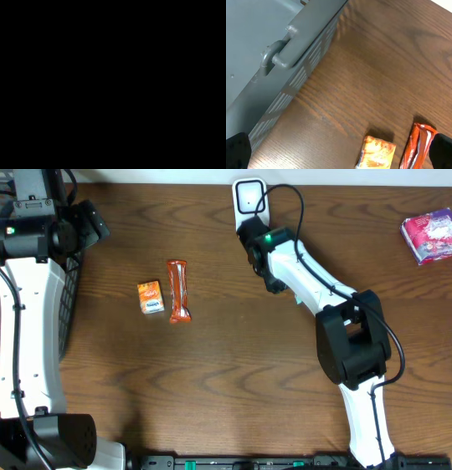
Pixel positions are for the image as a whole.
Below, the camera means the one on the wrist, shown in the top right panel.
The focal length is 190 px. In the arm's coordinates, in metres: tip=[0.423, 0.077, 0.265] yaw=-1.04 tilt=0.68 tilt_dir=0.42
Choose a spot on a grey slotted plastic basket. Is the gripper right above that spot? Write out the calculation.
Grey slotted plastic basket: pixel (238, 59)
Going straight down, the gripper lands at: (325, 126)
Offset right in the image ≈ -0.172 m
Offset up in the image ≈ 0.125 m
Image right, in the arm's axes = (cos(yaw), sin(yaw)) = (cos(-1.04), sin(-1.04)) = (0.506, -0.862)
Image up, in the arm's axes = (-sin(yaw), cos(yaw)) = (0.862, 0.506)
Move = offset right × image right + offset up × image up = -0.172 × (0.506, -0.862) + 0.125 × (0.862, 0.506) = (0.021, 0.212) m
Target = tip + move = (0.423, 0.077) + (0.021, 0.212) = (0.444, 0.289) m
Distance to move = √(0.021² + 0.212²) = 0.213 m
Lined up (within 0.02 m)? 0.213 ≥ 0.02, so no
